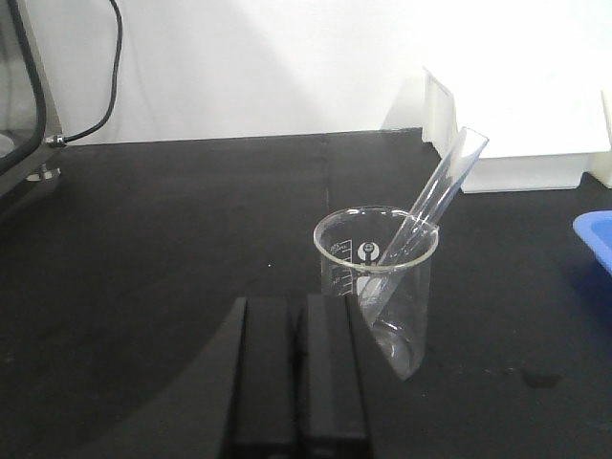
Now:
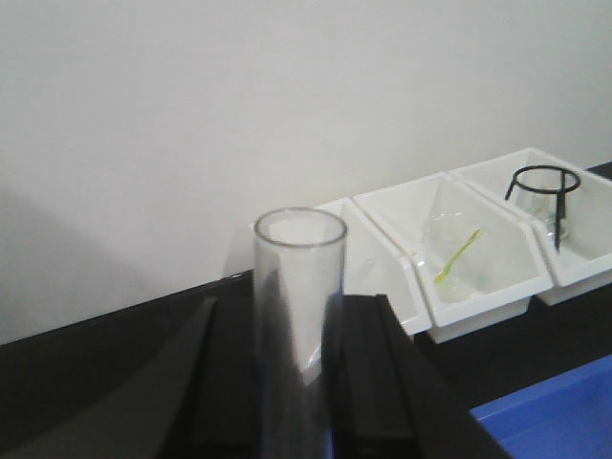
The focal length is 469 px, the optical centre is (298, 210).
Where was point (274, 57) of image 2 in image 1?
out of view
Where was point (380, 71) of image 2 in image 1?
out of view
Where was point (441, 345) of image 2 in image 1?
[610, 188]
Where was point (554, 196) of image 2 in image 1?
out of view
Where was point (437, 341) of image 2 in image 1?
[606, 184]
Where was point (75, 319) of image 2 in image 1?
[248, 132]
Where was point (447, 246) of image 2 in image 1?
out of view
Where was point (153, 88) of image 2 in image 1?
out of view
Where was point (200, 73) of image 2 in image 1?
out of view
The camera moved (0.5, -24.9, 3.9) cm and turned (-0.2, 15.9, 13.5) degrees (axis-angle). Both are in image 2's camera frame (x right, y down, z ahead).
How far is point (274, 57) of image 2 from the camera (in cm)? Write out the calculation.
Match in image 1: out of view, so can't triangulate
Estimated depth: about 62.7 cm
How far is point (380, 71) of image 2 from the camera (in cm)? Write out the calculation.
Match in image 1: out of view, so can't triangulate
Estimated depth: about 67.8 cm
